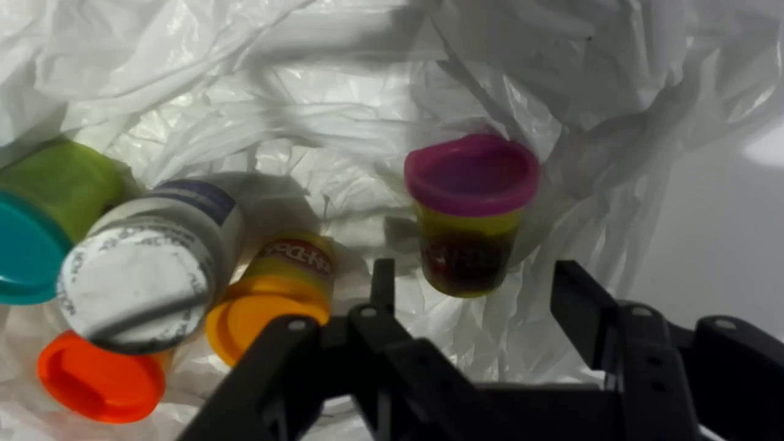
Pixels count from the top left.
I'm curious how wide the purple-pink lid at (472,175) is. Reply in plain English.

The span of the purple-pink lid at (472,175) from edge to edge is 1.9 inches.

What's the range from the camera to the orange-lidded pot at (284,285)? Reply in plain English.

Looking through the camera, the orange-lidded pot at (284,285) is about 6.7 inches away.

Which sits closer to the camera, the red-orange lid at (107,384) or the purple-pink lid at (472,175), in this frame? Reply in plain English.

Between the red-orange lid at (107,384) and the purple-pink lid at (472,175), the one that comes first in depth is the purple-pink lid.

